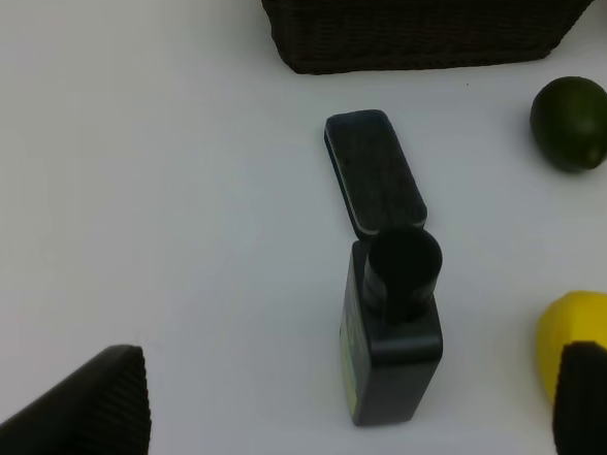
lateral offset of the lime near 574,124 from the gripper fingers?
Just about 170 millimeters right.
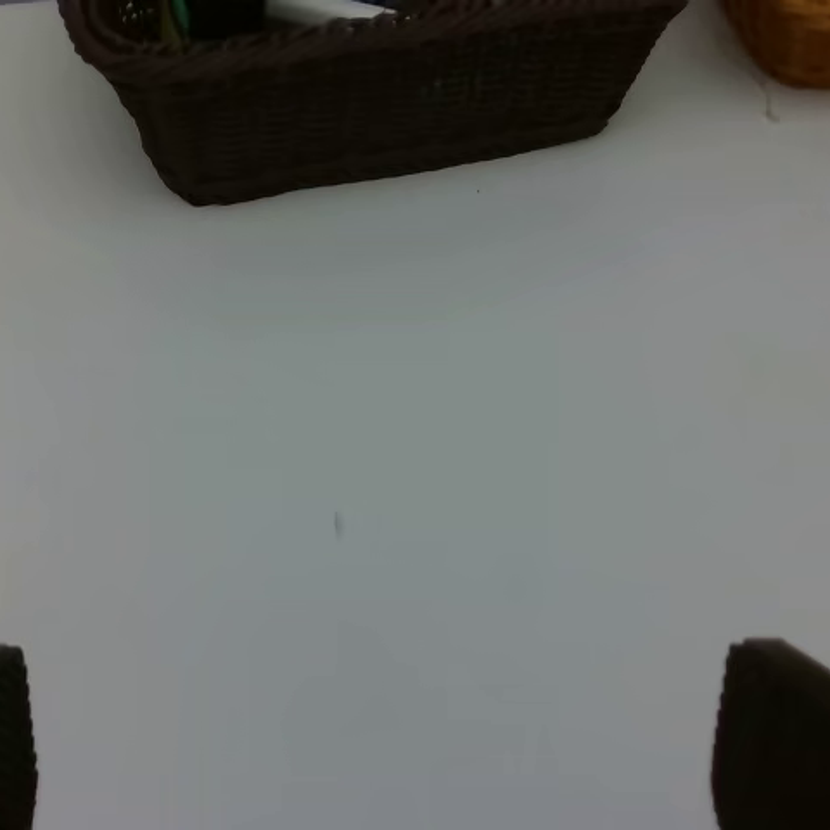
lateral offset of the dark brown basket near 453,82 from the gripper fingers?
Just about 49 millimeters right.
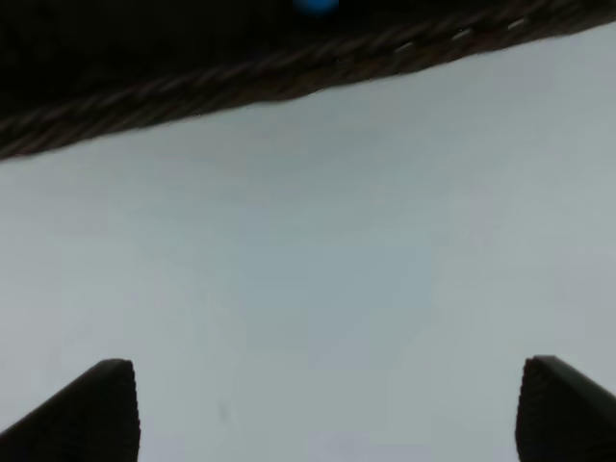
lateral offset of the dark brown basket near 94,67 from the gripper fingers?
Just about 106 millimeters left.
